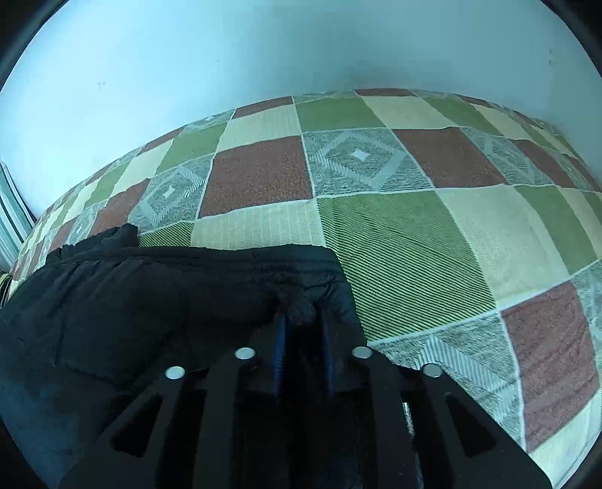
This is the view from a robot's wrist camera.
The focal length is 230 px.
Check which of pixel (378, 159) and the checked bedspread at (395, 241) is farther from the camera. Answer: pixel (378, 159)
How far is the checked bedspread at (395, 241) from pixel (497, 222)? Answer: 8.8 cm
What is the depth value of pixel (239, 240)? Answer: 13.6 cm
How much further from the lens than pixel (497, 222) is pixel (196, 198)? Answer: 4.9 cm
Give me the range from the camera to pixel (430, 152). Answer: 17.0 cm
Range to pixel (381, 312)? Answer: 10.1 cm
